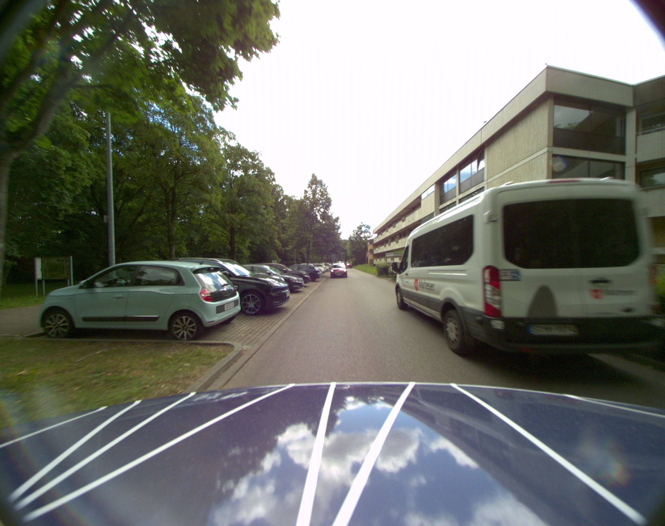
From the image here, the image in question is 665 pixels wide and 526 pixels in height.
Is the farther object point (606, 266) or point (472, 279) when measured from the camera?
point (472, 279)

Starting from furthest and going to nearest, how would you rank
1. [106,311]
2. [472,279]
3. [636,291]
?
1. [106,311]
2. [472,279]
3. [636,291]

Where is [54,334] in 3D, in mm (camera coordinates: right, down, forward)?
(-5315, 1305, 4435)

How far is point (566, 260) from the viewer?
2.10m

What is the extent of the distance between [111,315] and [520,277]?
21.0 feet

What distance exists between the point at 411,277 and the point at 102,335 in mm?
6937

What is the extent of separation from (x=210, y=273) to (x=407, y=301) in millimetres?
4924

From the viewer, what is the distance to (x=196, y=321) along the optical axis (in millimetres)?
4355

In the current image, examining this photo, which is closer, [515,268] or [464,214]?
[515,268]

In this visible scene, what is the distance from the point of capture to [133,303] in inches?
172

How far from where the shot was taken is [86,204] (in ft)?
39.7

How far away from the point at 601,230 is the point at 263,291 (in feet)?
21.4

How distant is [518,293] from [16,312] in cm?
1244

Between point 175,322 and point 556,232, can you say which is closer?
point 556,232

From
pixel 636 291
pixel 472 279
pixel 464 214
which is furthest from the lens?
pixel 464 214

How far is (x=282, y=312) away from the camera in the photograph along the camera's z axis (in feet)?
26.4

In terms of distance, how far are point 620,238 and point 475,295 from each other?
4.38 feet

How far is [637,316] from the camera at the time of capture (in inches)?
77.2

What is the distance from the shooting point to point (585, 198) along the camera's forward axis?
205cm

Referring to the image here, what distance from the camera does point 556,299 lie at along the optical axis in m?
2.04

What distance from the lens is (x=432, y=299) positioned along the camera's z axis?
455 cm

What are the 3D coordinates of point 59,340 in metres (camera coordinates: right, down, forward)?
(-5.18, 1.41, 4.42)

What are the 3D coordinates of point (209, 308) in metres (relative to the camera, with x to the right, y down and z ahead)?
(-2.45, 0.84, 4.60)
